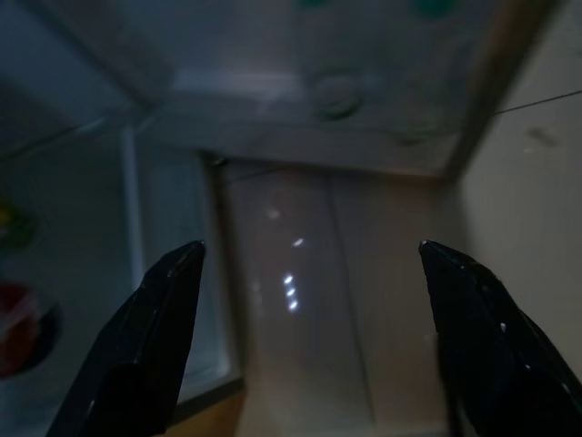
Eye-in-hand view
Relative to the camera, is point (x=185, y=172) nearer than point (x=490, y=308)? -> No.
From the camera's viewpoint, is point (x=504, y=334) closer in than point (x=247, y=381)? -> Yes.
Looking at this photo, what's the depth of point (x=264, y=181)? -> About 82.0cm.
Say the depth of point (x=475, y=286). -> About 8.2cm.
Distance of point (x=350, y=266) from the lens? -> About 72.8cm.
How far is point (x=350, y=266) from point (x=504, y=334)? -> About 66.5cm.
